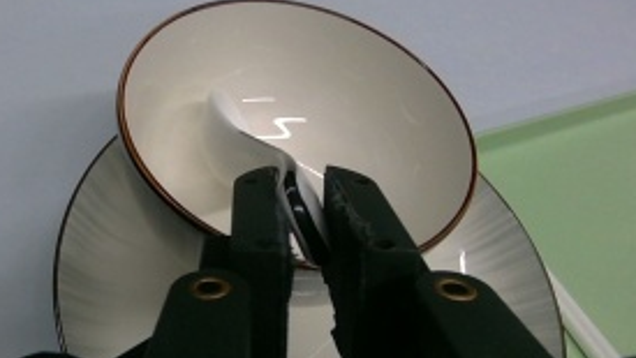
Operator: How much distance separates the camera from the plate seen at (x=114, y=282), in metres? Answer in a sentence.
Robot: Measured from the camera, the plate seen at (x=114, y=282) is 0.166 m away.
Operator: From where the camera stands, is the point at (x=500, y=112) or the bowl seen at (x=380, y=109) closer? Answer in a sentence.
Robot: When the point at (x=500, y=112) and the bowl seen at (x=380, y=109) are compared by distance to the camera, the closer is the bowl seen at (x=380, y=109).
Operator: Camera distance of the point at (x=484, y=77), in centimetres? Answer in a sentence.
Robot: Seen from the camera, the point at (x=484, y=77) lies at a depth of 33.9 cm.
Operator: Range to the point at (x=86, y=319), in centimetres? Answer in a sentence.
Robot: Measured from the camera, the point at (x=86, y=319) is 14.8 cm away.
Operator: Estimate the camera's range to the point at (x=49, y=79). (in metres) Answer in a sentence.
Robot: The distance from the camera to the point at (x=49, y=79) is 0.229 m.
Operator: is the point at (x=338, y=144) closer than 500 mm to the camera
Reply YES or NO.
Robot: YES
